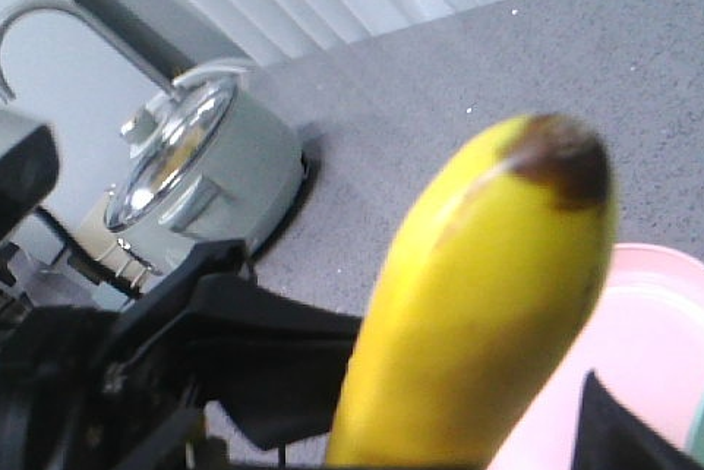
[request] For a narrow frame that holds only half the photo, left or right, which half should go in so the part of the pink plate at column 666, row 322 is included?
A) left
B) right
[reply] B
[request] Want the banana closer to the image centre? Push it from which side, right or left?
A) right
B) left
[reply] A
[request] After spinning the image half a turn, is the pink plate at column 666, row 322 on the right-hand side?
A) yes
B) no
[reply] B
